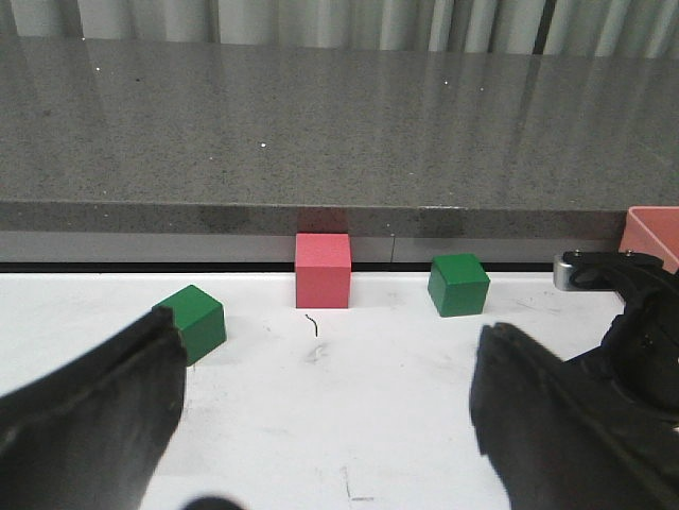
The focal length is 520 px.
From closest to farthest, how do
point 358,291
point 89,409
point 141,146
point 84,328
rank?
point 89,409 → point 84,328 → point 358,291 → point 141,146

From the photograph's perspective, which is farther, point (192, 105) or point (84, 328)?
point (192, 105)

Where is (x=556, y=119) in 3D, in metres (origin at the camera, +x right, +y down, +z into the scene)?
(0.337, -0.174, 0.817)

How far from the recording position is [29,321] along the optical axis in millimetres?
545

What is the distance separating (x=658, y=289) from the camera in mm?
339

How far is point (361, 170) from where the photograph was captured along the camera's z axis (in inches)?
25.54

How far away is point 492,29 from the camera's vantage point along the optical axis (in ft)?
3.736

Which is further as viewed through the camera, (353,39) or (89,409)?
(353,39)

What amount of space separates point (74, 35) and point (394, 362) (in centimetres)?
98.5

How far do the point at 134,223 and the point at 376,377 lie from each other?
1.029ft

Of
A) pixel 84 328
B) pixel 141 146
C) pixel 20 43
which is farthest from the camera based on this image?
pixel 20 43

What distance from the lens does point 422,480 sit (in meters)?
0.418

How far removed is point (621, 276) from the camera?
374 mm

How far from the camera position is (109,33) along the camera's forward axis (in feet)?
3.507

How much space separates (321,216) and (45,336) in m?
0.307

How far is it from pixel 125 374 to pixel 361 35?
1.127m

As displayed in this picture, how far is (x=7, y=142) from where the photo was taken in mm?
667

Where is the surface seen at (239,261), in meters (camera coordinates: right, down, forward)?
(-0.122, 0.037, 0.628)

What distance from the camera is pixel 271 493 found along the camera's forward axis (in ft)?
1.328

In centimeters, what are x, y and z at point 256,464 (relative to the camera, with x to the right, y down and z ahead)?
(-6.8, 18.8, 42.3)

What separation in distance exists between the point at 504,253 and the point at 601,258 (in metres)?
0.246

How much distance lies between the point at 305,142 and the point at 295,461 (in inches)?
16.40

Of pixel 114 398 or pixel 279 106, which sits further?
pixel 279 106
